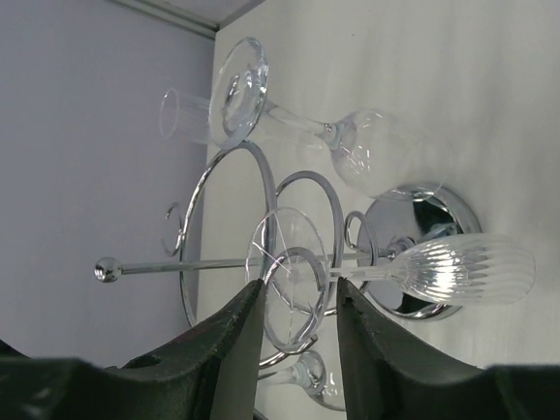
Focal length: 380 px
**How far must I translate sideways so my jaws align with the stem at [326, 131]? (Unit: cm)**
Just about 1.6 cm to the right.

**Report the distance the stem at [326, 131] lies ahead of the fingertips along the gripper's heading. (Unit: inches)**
Approx. 6.3 in.

